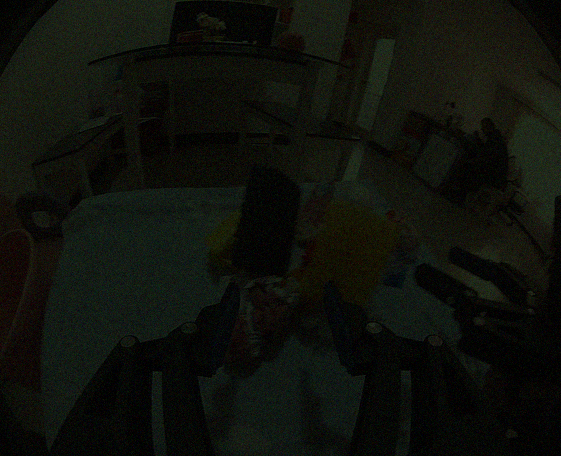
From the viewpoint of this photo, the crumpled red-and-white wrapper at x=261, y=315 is 14 centimetres away.
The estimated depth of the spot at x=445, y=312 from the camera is 20 centimetres.
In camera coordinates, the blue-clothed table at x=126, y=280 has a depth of 17 centimetres.
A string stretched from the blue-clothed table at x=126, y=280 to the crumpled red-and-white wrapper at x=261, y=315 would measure 14 centimetres.
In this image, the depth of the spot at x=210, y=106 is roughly 151 centimetres.
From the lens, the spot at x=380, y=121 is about 241 centimetres away.
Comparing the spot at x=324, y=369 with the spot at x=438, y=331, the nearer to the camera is the spot at x=324, y=369.
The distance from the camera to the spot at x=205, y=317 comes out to 9 centimetres.
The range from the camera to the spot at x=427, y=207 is 166 centimetres.
